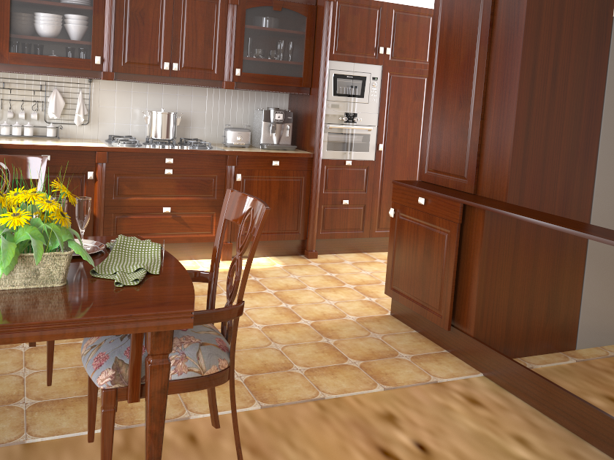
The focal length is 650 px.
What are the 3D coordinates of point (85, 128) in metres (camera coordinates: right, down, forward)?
(-1.65, -0.75, 4.79)

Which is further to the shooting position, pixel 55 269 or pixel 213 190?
pixel 213 190

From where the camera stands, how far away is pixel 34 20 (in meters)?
4.08

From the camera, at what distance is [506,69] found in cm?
306

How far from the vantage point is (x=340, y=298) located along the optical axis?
4102 mm

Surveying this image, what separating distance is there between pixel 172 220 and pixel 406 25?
93.6 inches

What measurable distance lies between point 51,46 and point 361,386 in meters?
2.96

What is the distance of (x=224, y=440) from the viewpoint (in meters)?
2.41

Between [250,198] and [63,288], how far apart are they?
57cm

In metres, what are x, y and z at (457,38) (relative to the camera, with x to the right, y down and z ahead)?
(0.80, -1.02, 3.35)

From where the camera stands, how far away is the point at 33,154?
13.6 ft

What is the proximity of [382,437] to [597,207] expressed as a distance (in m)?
1.74

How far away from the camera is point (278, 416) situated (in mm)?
2607

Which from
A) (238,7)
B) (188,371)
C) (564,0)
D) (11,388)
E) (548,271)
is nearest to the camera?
(188,371)

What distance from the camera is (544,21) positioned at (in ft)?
9.73

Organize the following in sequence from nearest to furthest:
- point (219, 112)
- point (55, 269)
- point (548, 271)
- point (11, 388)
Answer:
point (55, 269) → point (11, 388) → point (548, 271) → point (219, 112)

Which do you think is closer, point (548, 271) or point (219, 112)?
point (548, 271)

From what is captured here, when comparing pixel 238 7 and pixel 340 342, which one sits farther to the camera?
pixel 238 7

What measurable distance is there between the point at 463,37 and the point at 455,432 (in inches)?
76.8

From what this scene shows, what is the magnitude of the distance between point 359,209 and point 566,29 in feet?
8.09

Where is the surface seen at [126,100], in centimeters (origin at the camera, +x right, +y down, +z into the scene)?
(-137, -98, 486)

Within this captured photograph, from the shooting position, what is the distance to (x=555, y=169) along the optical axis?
10.4ft

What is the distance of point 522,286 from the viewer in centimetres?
324
